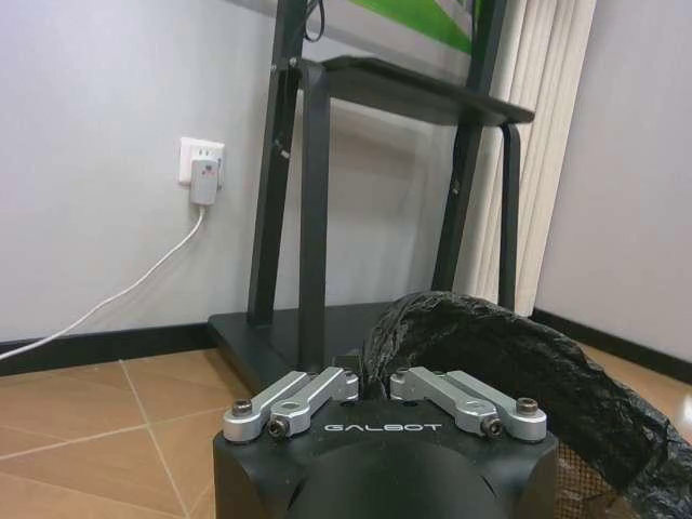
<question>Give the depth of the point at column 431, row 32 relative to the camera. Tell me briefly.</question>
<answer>That's 1.064 metres.</answer>
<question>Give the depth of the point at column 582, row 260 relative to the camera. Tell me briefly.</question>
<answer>That's 1.298 metres.</answer>
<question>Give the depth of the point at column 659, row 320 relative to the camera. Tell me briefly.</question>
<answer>That's 1.153 metres.</answer>
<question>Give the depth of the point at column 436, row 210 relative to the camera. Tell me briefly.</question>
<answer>That's 1.234 metres.</answer>
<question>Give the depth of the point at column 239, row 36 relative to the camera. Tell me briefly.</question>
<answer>That's 0.794 metres.</answer>
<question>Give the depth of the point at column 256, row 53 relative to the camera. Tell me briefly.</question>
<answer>That's 0.821 metres.</answer>
